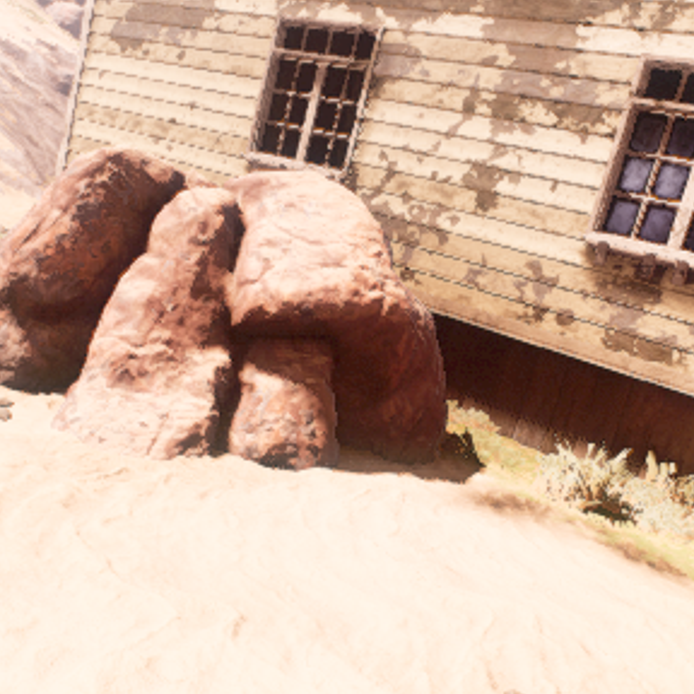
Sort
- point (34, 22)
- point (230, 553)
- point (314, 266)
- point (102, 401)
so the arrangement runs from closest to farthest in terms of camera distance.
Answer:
1. point (230, 553)
2. point (102, 401)
3. point (314, 266)
4. point (34, 22)

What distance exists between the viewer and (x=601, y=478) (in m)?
5.14

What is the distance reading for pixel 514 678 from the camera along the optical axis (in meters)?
2.90

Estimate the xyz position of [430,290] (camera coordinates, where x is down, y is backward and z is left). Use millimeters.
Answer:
(-520, -7263, -811)

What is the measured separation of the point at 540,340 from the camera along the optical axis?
649cm

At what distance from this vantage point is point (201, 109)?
359 inches

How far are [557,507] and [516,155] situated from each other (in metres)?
3.21

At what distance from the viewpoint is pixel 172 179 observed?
216 inches

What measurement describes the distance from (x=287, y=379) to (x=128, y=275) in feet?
3.93

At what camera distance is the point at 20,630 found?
2.49m

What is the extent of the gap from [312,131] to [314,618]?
20.3ft

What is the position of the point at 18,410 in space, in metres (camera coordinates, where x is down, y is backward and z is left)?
(0.37, -4.48, 1.83)

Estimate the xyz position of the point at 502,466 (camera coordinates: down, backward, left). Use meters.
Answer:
(0.92, -5.75, -1.20)

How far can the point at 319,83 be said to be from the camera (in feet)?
26.7

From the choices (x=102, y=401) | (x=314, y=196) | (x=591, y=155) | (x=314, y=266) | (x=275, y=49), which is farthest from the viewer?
(x=275, y=49)

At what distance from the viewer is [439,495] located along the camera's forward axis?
4.88m

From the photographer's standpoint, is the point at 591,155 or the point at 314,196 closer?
the point at 314,196

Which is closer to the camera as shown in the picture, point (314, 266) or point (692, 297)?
point (314, 266)

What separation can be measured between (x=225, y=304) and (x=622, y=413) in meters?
3.41

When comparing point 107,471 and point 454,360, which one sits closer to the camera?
point 107,471

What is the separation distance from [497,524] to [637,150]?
11.7 feet

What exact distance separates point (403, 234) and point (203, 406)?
3.47m

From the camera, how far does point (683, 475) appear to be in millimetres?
5960
